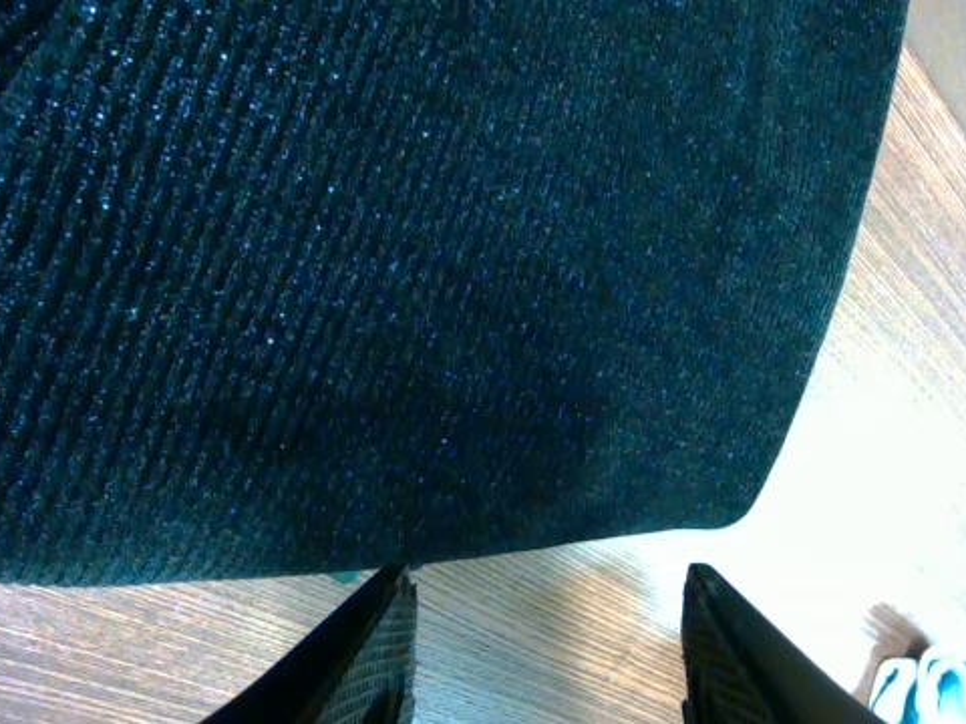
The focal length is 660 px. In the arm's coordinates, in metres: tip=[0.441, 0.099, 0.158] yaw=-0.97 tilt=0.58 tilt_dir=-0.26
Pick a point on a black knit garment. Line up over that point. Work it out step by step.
Black knit garment: pixel (377, 264)
Going straight down, the gripper lands at: (462, 515)
Error right in the image ≈ -0.019 m
Error up in the image ≈ 0.048 m
Image right, in the arm's axes = (cos(yaw), sin(yaw)) = (cos(-0.97), sin(-0.97)) = (0.565, -0.825)
Image up, in the arm's axes = (-sin(yaw), cos(yaw)) = (0.825, 0.565)
Move = error right × image right + error up × image up = -0.019 × (0.565, -0.825) + 0.048 × (0.825, 0.565) = (0.029, 0.043) m
New position = tip + move = (0.441, 0.099) + (0.029, 0.043) = (0.470, 0.142) m
Distance to move = √(0.029² + 0.043²) = 0.052 m
Already lined up (within 0.02 m)? 0.052 ≥ 0.02, so no
